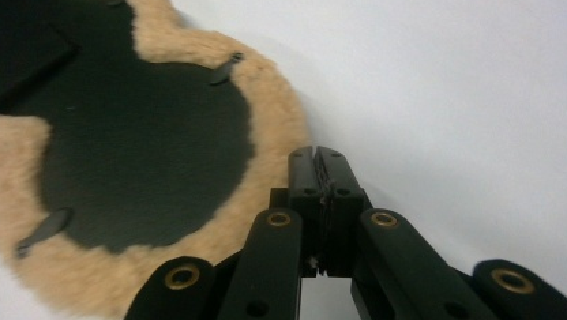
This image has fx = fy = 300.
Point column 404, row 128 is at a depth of 15.3 centimetres.
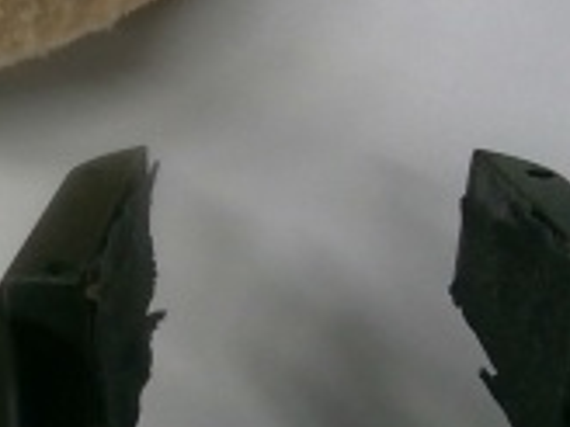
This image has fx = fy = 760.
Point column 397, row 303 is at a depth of 13.7 centimetres.
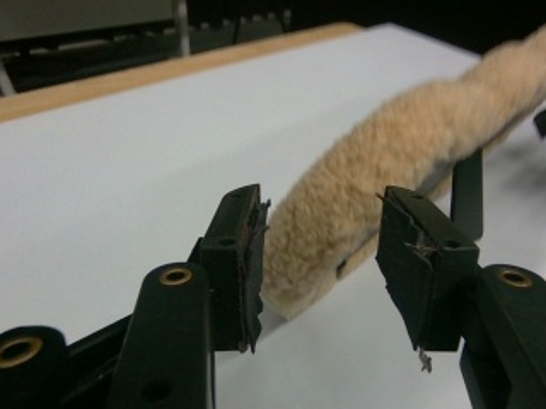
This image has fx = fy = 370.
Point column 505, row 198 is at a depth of 29.9 centimetres.
